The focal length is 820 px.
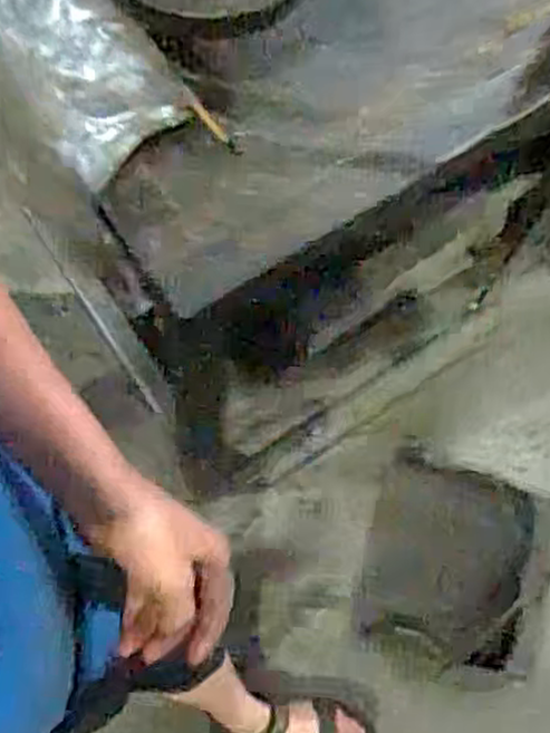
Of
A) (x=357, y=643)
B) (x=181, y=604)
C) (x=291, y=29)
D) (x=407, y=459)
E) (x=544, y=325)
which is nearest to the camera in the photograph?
(x=181, y=604)

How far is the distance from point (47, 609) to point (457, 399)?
1.124 meters

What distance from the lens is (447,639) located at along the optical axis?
129.0 cm

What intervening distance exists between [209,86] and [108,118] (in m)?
0.098

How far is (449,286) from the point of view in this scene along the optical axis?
1488 millimetres

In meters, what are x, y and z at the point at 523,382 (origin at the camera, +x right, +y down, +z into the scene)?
(0.436, 0.035, 1.511)

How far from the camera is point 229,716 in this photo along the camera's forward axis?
113.6cm

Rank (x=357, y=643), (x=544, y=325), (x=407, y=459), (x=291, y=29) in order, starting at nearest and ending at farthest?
1. (x=291, y=29)
2. (x=357, y=643)
3. (x=407, y=459)
4. (x=544, y=325)

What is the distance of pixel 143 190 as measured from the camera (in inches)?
30.37

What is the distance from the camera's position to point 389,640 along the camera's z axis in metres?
1.300

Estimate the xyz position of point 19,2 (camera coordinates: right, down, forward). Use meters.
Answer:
(-0.248, -0.346, 0.817)

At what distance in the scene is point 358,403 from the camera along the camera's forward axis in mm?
1459

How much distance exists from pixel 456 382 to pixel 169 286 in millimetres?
793

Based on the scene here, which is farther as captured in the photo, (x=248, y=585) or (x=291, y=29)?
(x=248, y=585)

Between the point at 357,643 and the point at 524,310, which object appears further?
the point at 524,310

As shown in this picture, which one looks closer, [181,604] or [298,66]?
[181,604]

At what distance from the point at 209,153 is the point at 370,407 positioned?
765 millimetres

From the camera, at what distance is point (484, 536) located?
1.366m

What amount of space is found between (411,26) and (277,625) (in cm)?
91.8

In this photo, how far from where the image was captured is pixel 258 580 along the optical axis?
134.7cm

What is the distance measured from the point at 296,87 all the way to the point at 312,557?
823mm

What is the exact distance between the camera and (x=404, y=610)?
4.358 feet

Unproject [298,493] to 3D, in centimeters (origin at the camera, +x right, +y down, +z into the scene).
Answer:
(3.9, 22.3, 141.3)
